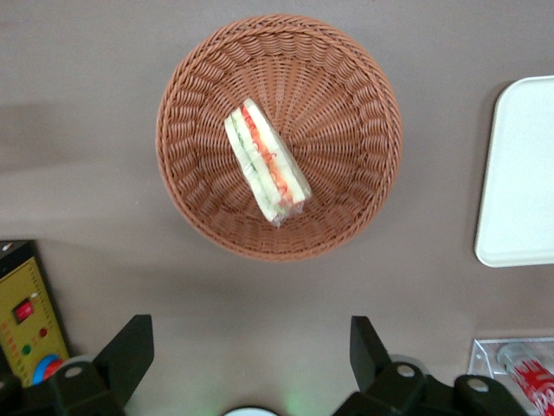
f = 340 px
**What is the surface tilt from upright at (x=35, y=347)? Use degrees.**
around 1°

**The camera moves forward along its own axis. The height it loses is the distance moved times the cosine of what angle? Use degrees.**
around 21°

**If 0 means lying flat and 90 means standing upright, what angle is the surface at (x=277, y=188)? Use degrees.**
around 41°

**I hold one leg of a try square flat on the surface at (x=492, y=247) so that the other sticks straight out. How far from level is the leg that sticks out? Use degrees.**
around 89°

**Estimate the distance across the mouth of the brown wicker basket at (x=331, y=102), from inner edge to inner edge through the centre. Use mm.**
around 274 millimetres

